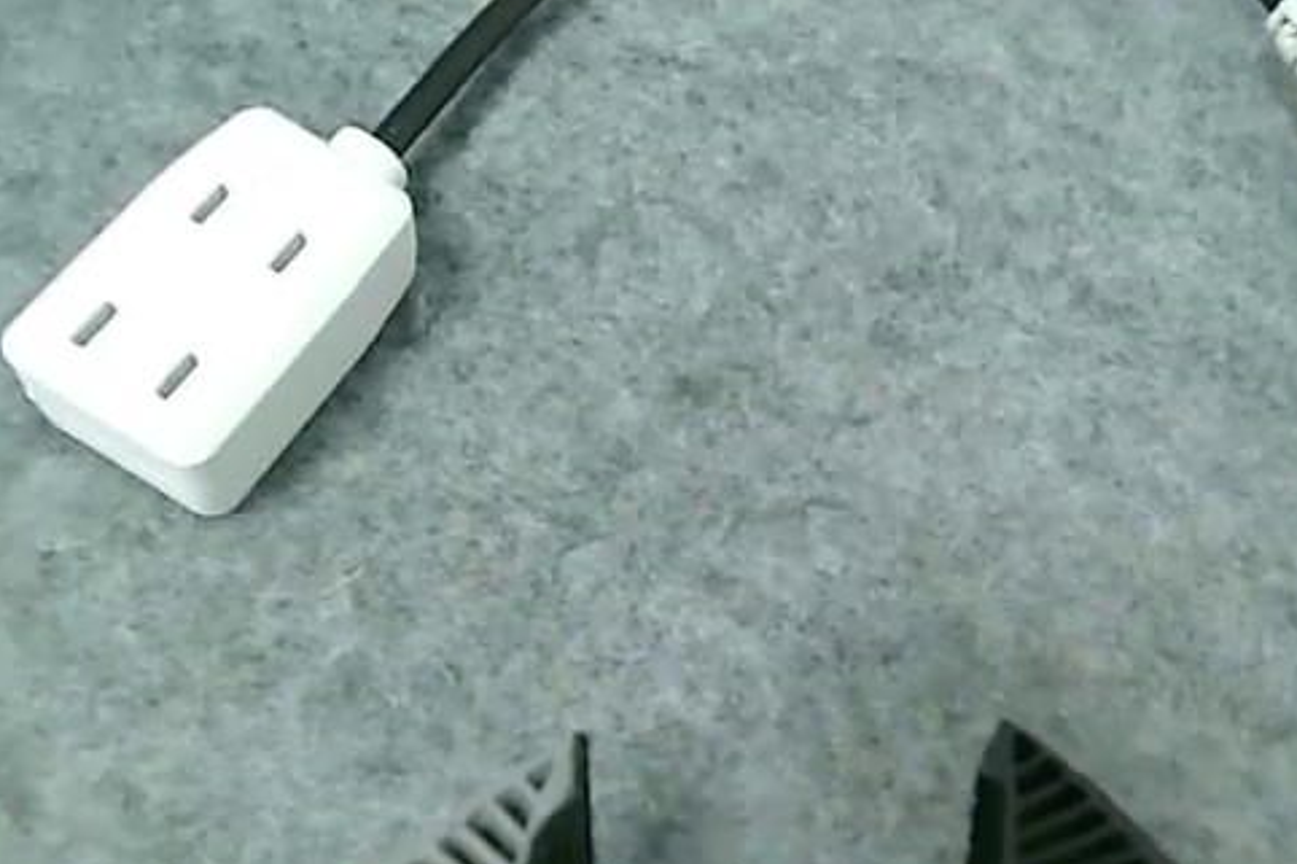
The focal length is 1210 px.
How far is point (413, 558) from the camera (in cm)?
15.2
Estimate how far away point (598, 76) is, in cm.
17.7
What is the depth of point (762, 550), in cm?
16.1
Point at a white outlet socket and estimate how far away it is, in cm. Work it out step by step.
Pixel: (211, 300)
Endpoints: (94, 450), (359, 132)
Span in the image = √((359 − 94)² + (450 − 132)²) = 414 px
Physical span ≈ 5.1 cm
Distance = focal length × physical span / span in the image = 1210 × 5.1 / 414 = 14.9 cm
